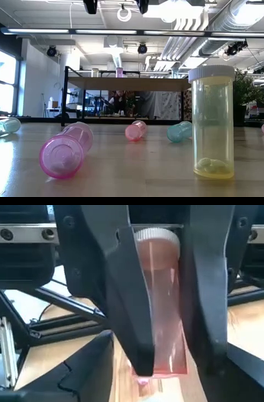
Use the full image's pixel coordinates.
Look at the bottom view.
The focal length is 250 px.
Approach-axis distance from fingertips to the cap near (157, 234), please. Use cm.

1.6 centimetres

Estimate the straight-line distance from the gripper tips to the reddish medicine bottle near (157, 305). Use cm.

1.7 centimetres

